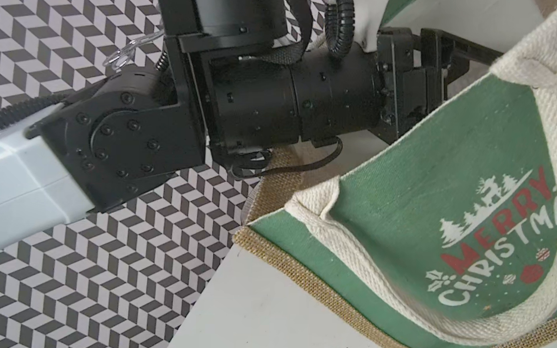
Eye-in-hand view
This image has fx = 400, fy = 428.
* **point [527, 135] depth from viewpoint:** 18 centimeters
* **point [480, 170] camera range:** 19 centimeters
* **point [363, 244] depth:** 22 centimeters
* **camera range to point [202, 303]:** 71 centimeters
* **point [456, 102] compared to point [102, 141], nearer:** Point [456, 102]
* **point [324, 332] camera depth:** 47 centimeters
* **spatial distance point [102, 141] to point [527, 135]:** 22 centimeters
